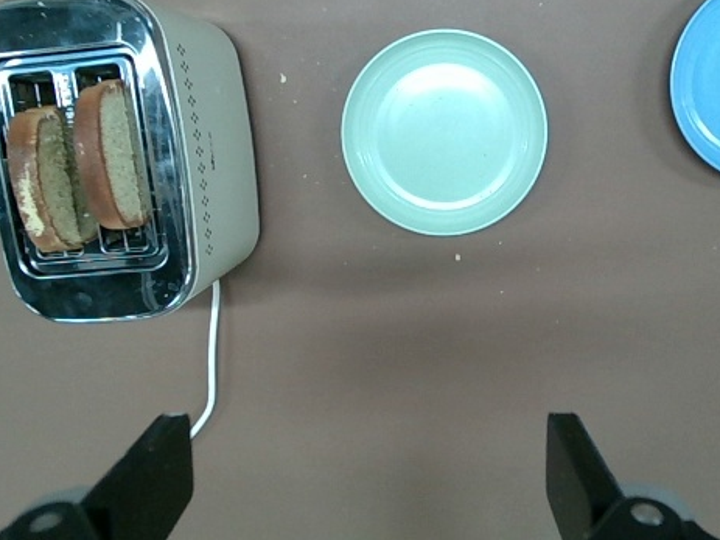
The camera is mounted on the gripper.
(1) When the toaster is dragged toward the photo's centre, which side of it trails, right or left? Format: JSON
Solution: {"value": "left"}
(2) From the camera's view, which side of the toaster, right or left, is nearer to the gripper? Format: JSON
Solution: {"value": "right"}
